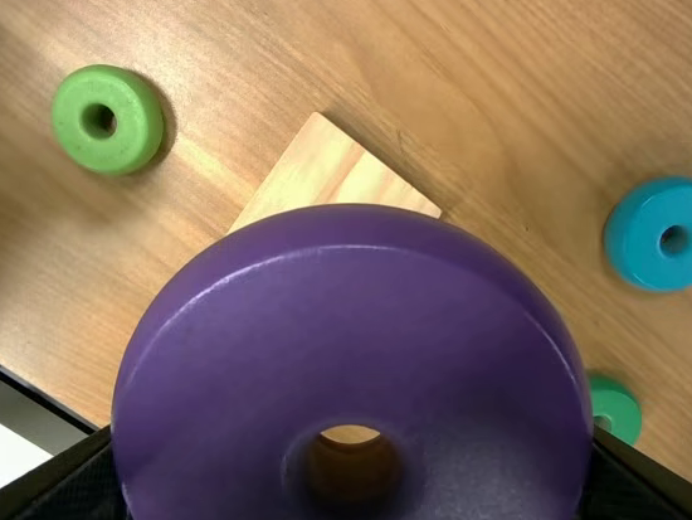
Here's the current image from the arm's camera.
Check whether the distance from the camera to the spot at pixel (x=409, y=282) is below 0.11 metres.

Yes.

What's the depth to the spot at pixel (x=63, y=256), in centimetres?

~27.9 centimetres.

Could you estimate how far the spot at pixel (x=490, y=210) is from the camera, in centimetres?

~27.1 centimetres.

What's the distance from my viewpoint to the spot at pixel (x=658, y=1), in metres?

~0.242 metres.

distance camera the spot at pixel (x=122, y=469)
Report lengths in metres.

~0.074 metres.

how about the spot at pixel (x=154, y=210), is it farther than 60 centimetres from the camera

No.

